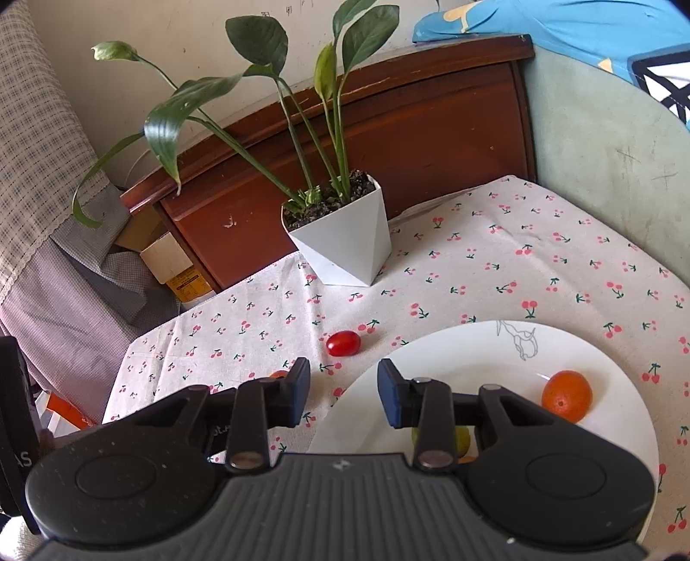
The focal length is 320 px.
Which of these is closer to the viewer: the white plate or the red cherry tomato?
the white plate
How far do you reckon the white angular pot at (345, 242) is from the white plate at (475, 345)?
13.7 centimeters
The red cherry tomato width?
2.7 centimeters
